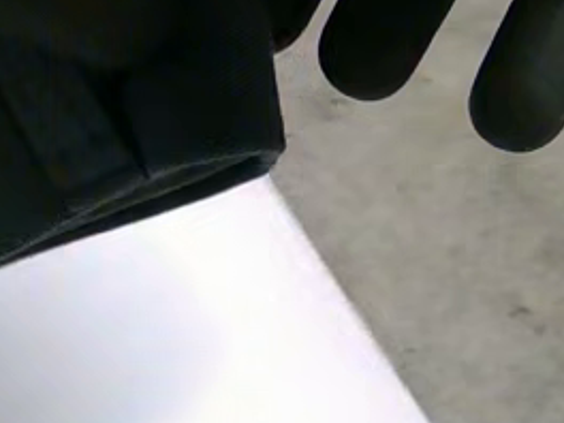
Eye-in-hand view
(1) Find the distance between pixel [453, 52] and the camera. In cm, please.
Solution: 59.0 centimetres.
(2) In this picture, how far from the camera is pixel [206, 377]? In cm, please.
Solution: Depth: 46.7 centimetres.
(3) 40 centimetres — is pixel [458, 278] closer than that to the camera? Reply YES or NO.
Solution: NO
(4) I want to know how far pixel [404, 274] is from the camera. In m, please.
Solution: I'd estimate 0.639 metres.
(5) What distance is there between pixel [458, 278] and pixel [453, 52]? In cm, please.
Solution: 16.4 centimetres or so.
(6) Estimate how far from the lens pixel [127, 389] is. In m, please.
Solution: 0.413 metres, roughly.
